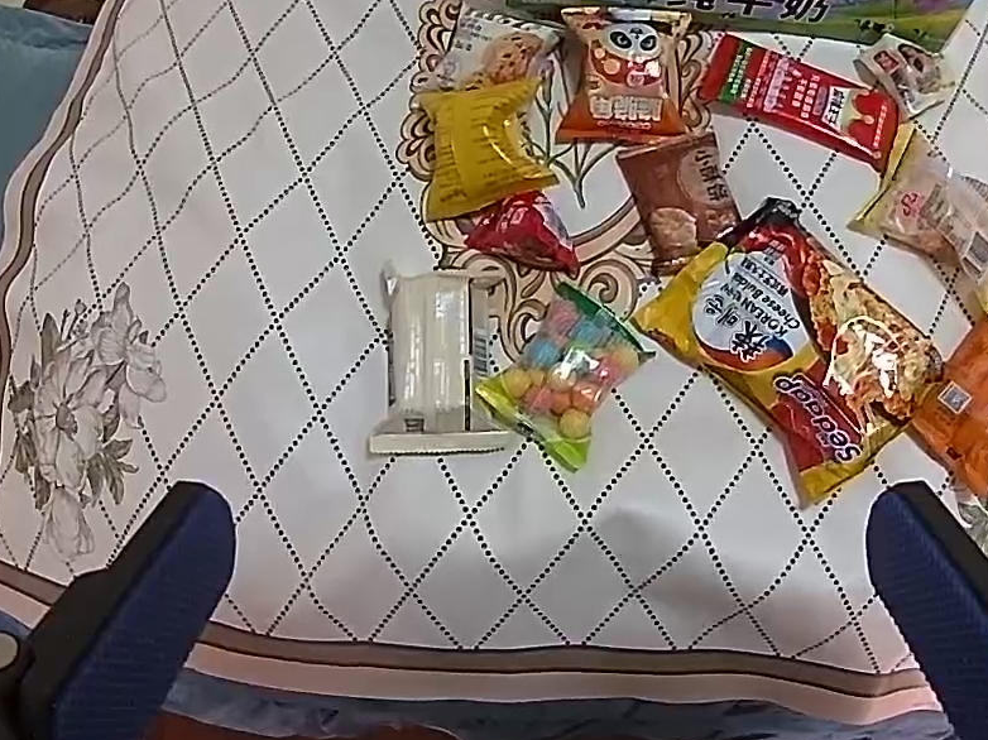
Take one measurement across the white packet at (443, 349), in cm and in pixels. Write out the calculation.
Physical size ≈ 10.9 cm
Edges: (443, 270), (443, 456)
Size in pixels = 456 − 270 = 186 px
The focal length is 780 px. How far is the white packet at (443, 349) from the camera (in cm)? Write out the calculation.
Distance = focal length × physical size ÷ size in pixels = 780 × 10.9 ÷ 186 = 45.7 cm
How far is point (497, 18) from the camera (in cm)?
49.9
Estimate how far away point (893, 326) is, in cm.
42.3
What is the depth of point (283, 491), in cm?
42.8
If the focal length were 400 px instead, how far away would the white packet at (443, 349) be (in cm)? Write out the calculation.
Distance = focal length × physical size ÷ size in pixels = 400 × 10.9 ÷ 186 = 23.4 cm
